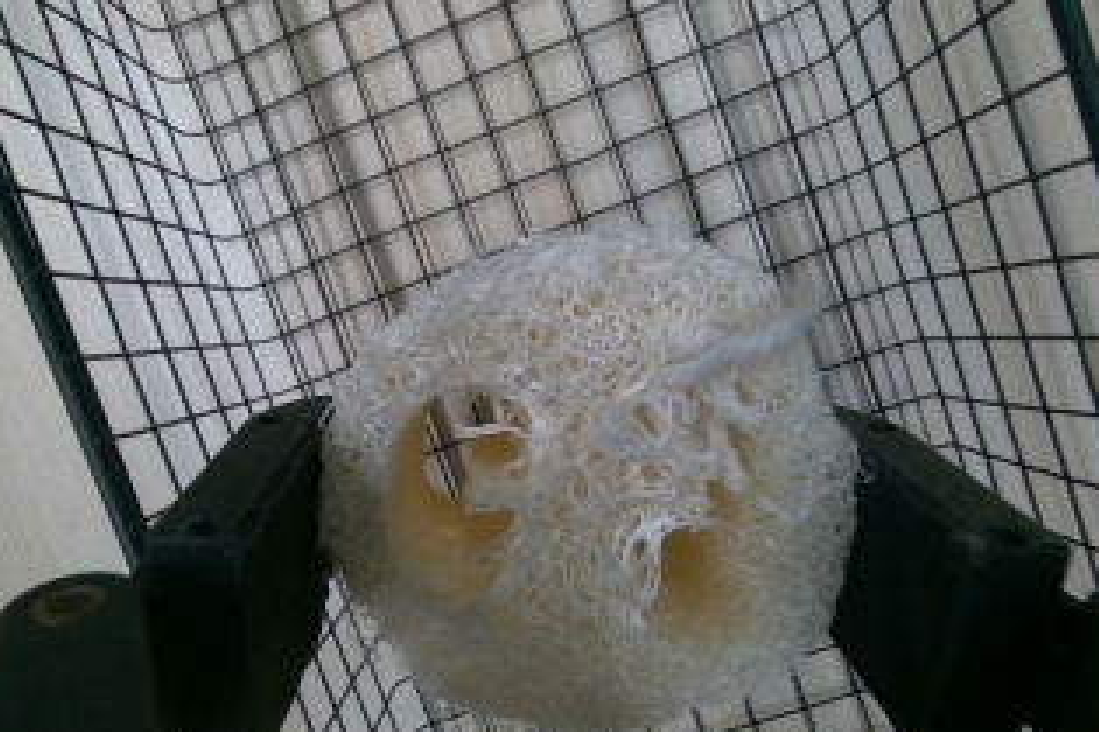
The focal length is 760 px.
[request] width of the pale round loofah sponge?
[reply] I'd estimate 0.054 m.
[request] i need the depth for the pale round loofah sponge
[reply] Approximately 0.073 m.
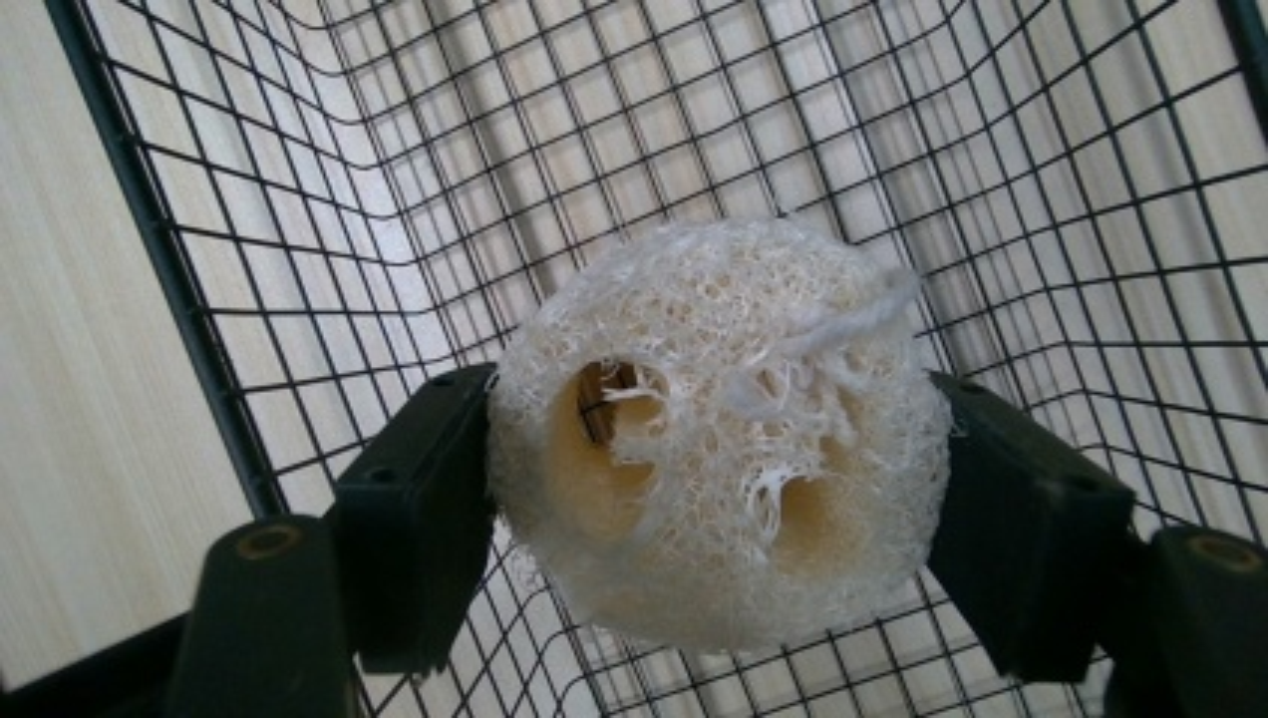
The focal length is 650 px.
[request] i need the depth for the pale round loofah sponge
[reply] Approximately 0.070 m.
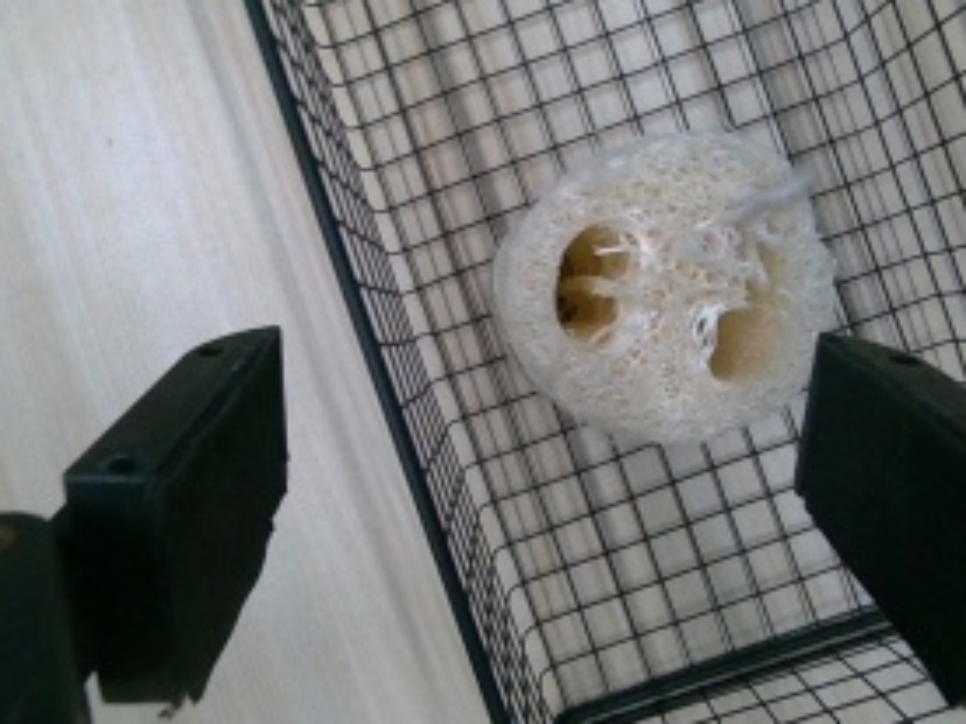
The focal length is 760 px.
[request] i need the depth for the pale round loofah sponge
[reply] Approximately 0.143 m.
